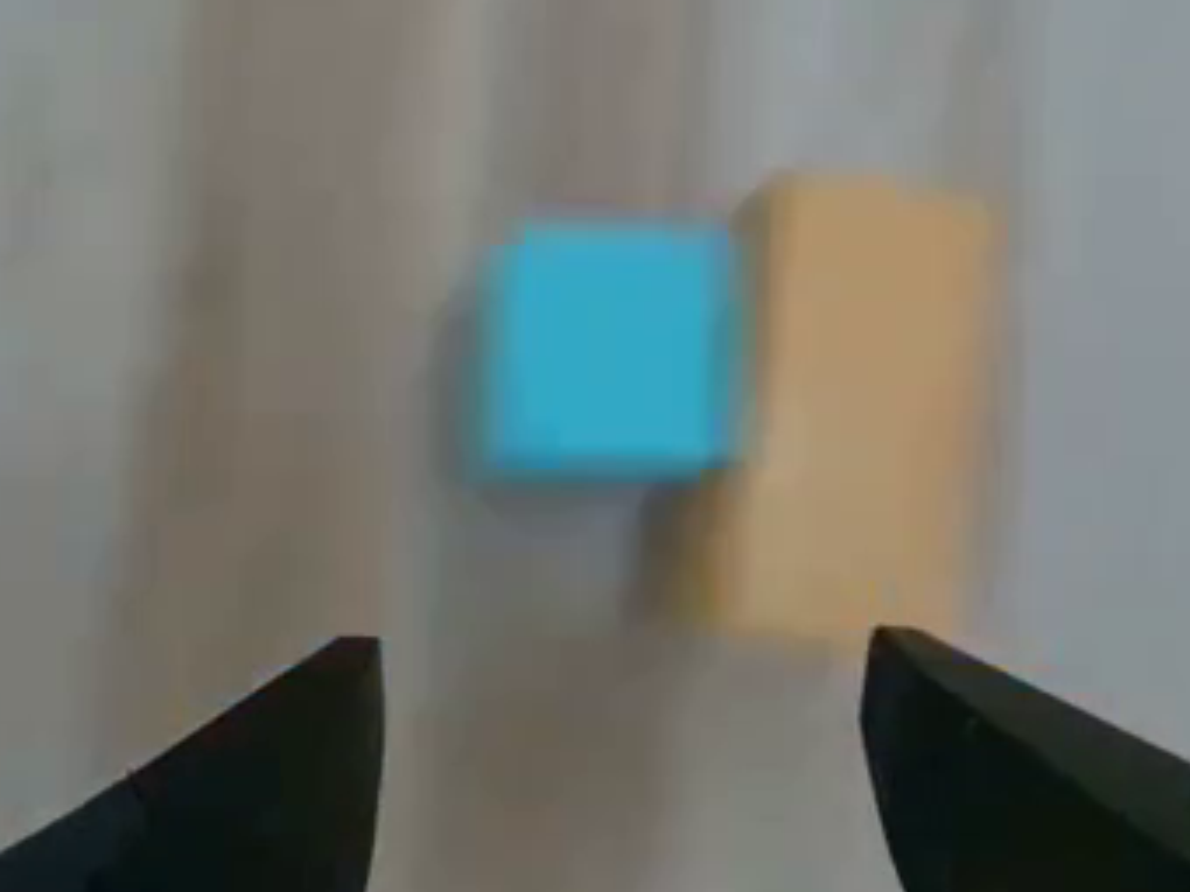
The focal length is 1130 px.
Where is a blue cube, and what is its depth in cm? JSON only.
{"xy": [603, 355], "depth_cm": 13.8}
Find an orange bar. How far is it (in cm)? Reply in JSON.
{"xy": [838, 407], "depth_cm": 14.2}
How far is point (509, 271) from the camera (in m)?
0.14
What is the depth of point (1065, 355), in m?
0.18
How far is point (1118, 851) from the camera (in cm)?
6.6
